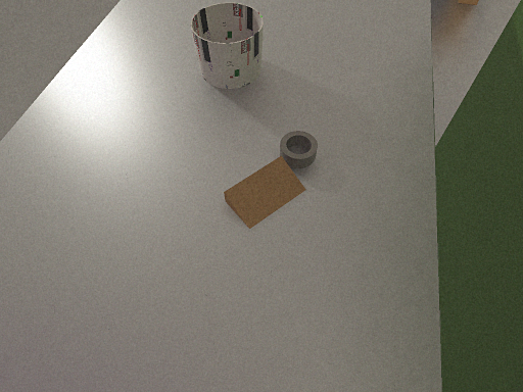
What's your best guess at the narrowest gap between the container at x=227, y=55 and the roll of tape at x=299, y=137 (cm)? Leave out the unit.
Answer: 13
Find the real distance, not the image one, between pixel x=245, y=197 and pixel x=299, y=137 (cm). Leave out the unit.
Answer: 11
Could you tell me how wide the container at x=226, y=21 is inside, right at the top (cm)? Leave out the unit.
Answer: 10
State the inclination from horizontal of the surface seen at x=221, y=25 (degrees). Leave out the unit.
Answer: 88
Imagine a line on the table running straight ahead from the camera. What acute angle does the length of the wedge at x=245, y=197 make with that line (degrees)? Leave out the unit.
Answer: 52
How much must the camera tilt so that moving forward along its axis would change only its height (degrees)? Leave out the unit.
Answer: 34
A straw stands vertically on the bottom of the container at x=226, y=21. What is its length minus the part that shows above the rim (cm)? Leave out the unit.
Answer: 7
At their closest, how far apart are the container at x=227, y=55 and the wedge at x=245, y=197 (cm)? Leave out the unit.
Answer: 16
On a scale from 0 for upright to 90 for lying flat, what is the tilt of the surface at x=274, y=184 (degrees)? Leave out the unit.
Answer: 68
